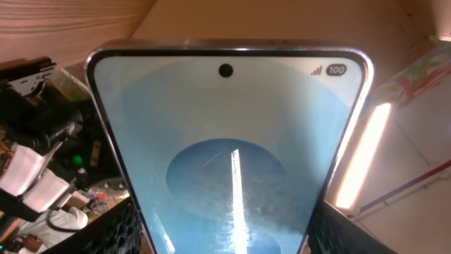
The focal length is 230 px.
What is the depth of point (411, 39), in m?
0.718
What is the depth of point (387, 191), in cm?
212.5
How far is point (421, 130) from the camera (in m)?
2.097
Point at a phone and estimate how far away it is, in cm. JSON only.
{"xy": [229, 113], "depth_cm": 6.3}
